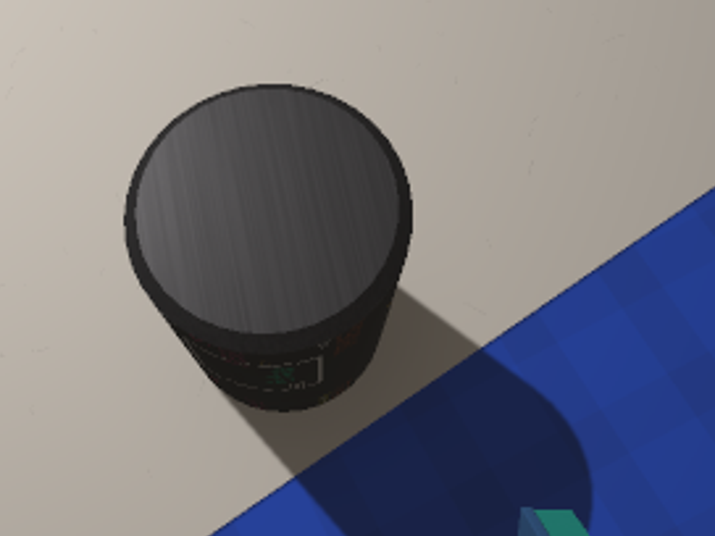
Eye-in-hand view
What's the additional depth of the spot at (x=53, y=19) compared with the spot at (x=479, y=421), in centimetres? Just the number. 4.5
Need the camera-distance difference: the spot at (x=566, y=419) minus the can seen at (x=272, y=240). I need it in centimetres. Just the number. 10.2
Can you tell if the spot at (x=269, y=22) is more than 20 centimetres away from the camera? Yes.
what is distance between the spot at (x=566, y=419) and the can seen at (x=272, y=240)
I need it in centimetres. Just the number. 15.2
